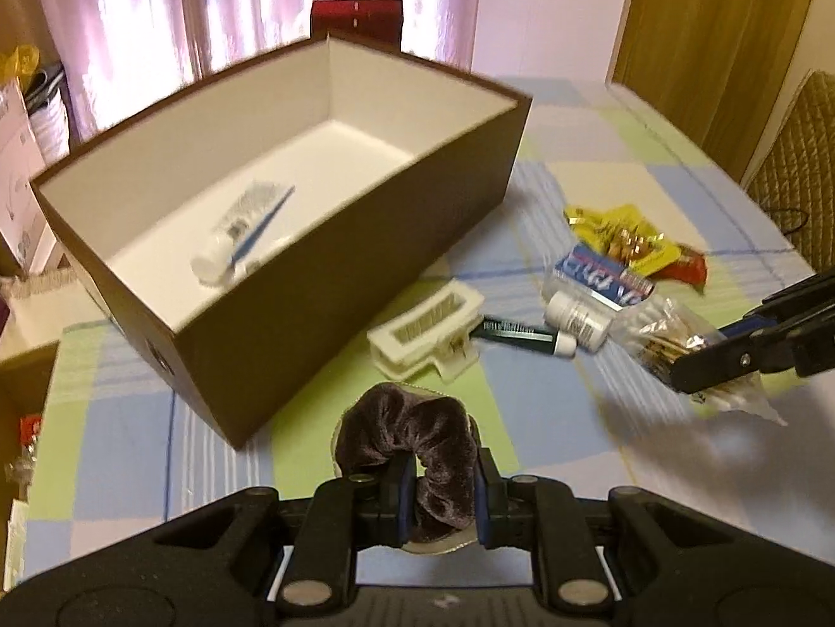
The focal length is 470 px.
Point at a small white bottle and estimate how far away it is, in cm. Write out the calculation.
Position in the image: (567, 315)
Edge pixels: (547, 305), (606, 337)
Apparent size = √((606 - 547)² + (337 - 305)²) = 67 px
Physical size ≈ 4.8 cm
Distance from the camera = focal length × physical size / apparent size = 470 × 4.8 / 67 = 33.7 cm
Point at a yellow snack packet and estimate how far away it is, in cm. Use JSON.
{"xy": [619, 232], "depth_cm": 39.9}
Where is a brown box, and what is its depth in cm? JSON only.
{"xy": [394, 149], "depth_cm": 47.1}
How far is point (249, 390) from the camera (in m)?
0.241
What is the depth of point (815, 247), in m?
0.727
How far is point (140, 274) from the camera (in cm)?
33.4
